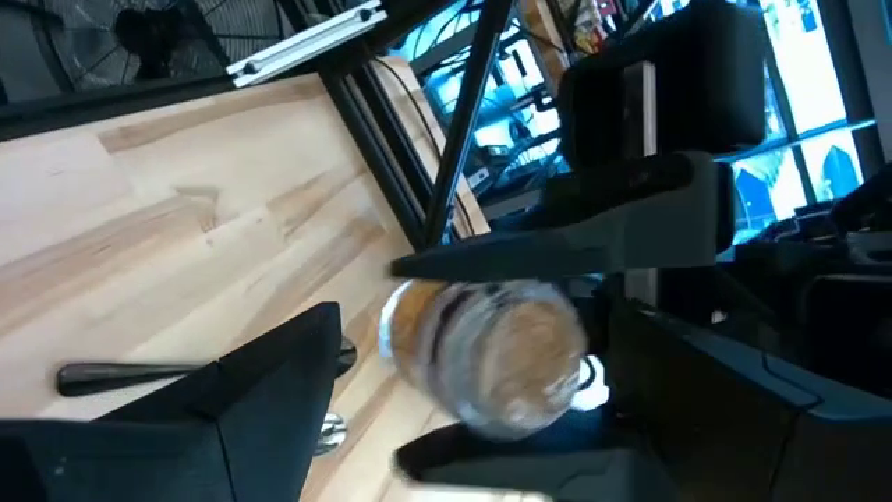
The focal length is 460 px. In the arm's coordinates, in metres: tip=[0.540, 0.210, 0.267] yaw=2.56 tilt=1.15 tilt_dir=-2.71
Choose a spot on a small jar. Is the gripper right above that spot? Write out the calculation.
Small jar: pixel (481, 340)
Where the gripper would land: (487, 326)
Offset right in the image ≈ -0.009 m
Offset up in the image ≈ -0.007 m
Image right, in the arm's axes = (cos(yaw), sin(yaw)) = (cos(2.56), sin(2.56)) = (-0.836, 0.549)
Image up, in the arm's axes = (-sin(yaw), cos(yaw)) = (-0.549, -0.836)
Move = offset right · image right + offset up · image up = -0.009 · (-0.836, 0.549) + (-0.007) · (-0.549, -0.836) = (0.011, 0.001) m
New position = tip + move = (0.540, 0.210) + (0.011, 0.001) = (0.551, 0.211) m
Distance to move = √(0.011² + 0.001²) = 0.011 m
Lined up (within 0.02 m)? 0.011 < 0.02, so yes
